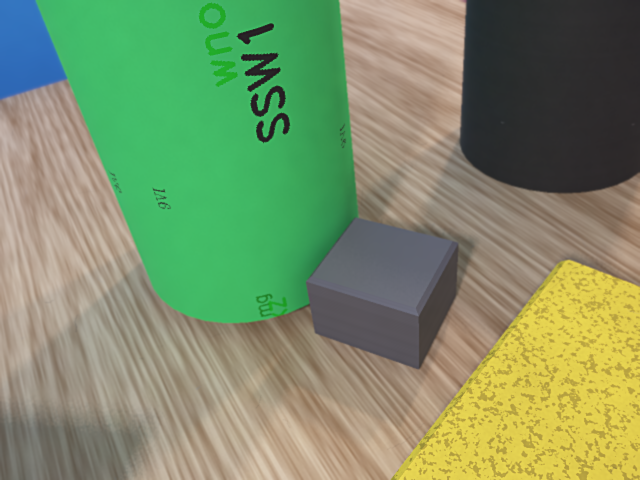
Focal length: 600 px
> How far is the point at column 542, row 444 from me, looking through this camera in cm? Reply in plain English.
The depth is 12.5 cm.
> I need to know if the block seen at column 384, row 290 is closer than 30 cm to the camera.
yes
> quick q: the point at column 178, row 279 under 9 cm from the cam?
no
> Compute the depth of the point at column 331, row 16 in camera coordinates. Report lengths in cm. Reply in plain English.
Roughly 15.0 cm from the viewpoint.
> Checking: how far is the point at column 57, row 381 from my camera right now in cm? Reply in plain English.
Its depth is about 18.4 cm.
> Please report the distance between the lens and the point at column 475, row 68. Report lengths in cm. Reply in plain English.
The camera is 22.2 cm from the point at column 475, row 68.
